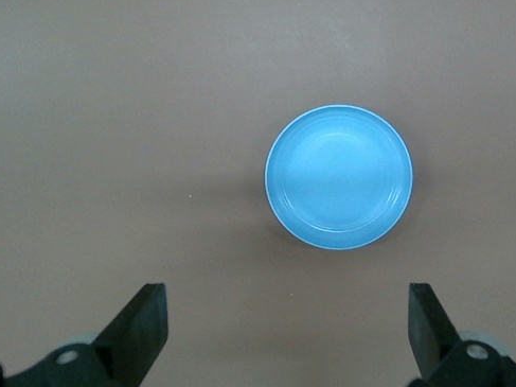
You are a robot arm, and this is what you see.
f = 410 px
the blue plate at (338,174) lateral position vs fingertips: right 42 mm
